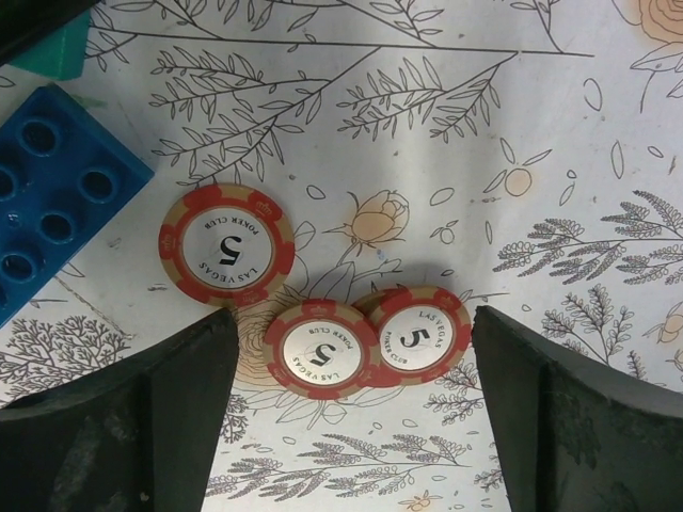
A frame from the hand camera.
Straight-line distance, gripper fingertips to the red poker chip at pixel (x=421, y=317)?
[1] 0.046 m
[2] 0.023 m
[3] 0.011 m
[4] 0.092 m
2
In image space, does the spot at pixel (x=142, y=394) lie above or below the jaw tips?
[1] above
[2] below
2
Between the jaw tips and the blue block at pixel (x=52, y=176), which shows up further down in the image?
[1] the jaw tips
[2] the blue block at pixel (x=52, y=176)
1
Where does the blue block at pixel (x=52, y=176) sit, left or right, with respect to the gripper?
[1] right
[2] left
2
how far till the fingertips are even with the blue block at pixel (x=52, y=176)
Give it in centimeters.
0.8 cm.
